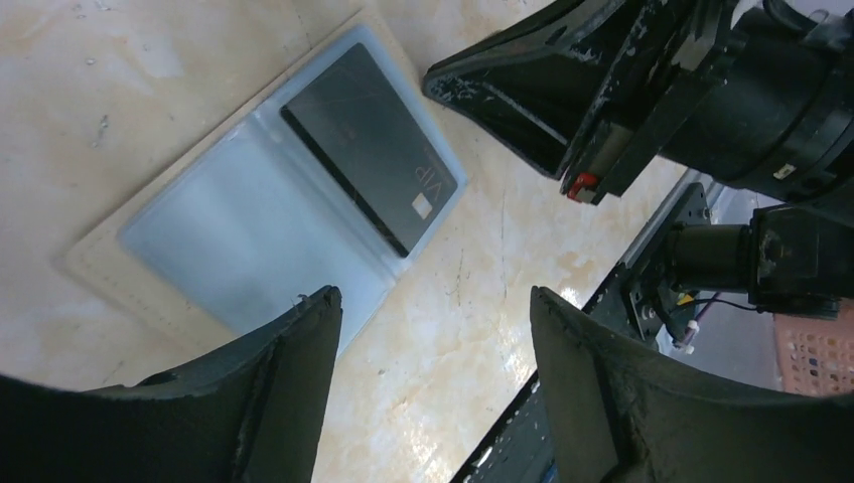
Which way, and how far, should the hand shift sideways to be centered on the black credit card at 347,116? Tell me briefly. -> I'd say 37 mm left.
How far must the jaws travel forward to reach the level of the black credit card at 347,116? Tell me briefly. -> 79 mm.
